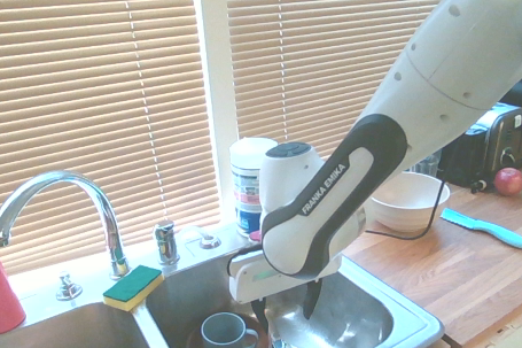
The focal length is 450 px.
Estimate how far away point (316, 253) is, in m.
0.558
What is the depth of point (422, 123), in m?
0.473
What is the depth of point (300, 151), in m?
0.685
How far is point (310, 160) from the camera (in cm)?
66.6
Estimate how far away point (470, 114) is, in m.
0.471
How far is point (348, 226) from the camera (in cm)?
61.1
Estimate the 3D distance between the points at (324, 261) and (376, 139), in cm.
17.4
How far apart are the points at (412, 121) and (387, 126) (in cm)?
2.6
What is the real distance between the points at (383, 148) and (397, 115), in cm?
3.8
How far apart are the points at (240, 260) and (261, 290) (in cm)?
6.9
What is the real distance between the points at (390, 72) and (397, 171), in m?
0.108
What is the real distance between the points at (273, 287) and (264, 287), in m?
0.018
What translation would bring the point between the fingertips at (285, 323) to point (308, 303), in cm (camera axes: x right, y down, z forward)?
4.1, -4.1, -1.6
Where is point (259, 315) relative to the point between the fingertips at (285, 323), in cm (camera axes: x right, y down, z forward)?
-4.6, -3.1, -5.1
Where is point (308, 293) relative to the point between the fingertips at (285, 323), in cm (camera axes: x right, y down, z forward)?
4.0, -6.3, -2.7
